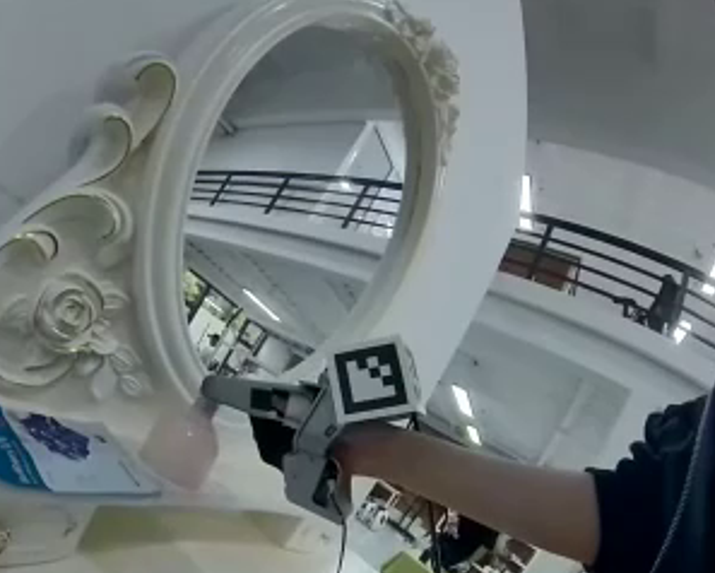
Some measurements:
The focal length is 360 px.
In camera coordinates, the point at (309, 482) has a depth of 27.7 centimeters.
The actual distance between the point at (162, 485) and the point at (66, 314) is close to 17.9 centimeters.
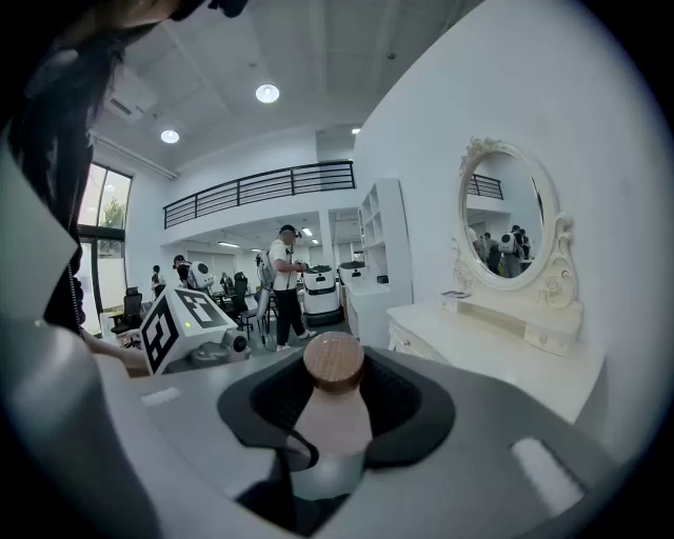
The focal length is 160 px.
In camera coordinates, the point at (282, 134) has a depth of 367.5 centimeters.
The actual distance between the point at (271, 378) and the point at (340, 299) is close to 288.6 centimeters.
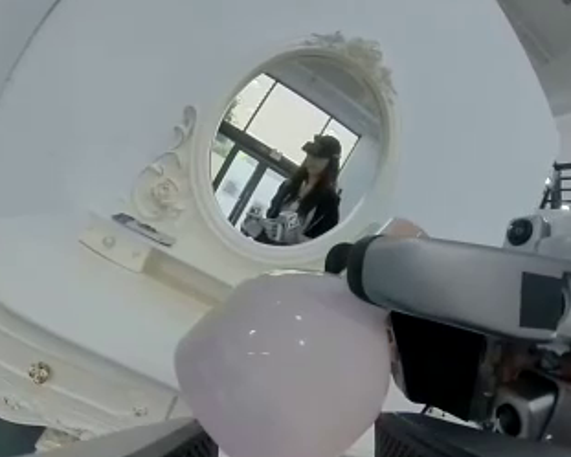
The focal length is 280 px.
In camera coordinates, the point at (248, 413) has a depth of 7.2 centimeters.
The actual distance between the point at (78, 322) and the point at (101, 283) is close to 14.4 centimeters.
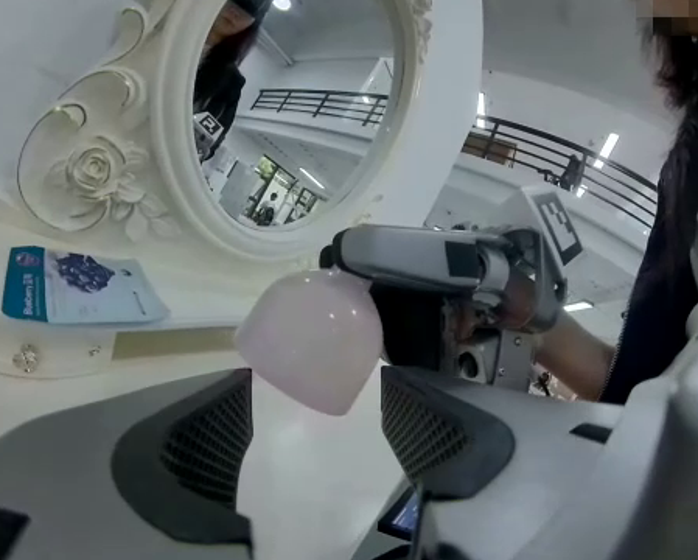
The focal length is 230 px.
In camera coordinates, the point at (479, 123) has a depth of 278.2 centimeters.
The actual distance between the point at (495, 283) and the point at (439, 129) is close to 82.0 centimeters.
